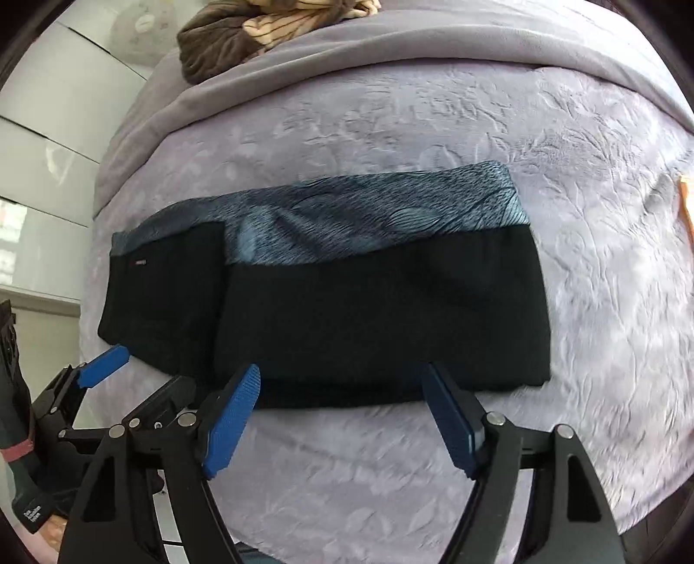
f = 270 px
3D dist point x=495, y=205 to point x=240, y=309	19.0 centimeters
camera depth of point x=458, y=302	14.4 centimeters
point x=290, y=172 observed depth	23.4 centimeters
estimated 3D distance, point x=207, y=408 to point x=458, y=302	13.6 centimeters
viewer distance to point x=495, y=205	15.0 centimeters
